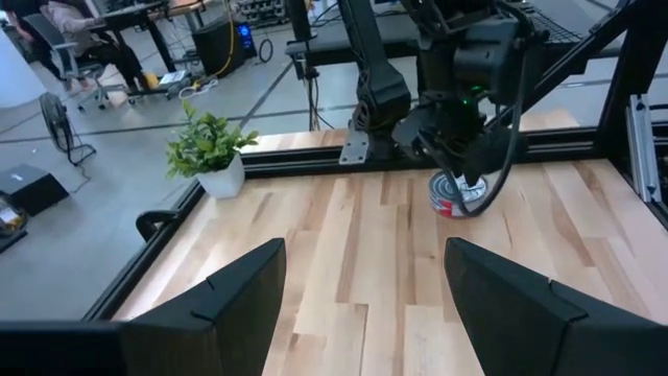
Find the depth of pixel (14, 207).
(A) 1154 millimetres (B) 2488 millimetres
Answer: (B)
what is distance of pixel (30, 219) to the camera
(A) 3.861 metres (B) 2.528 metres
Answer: (B)
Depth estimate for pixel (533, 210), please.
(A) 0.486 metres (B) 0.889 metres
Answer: (A)
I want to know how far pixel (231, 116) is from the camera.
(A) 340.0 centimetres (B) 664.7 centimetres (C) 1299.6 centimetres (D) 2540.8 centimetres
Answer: (A)
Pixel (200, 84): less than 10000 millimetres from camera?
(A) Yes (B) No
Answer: (A)
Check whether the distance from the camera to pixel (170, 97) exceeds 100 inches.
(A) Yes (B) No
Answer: (A)
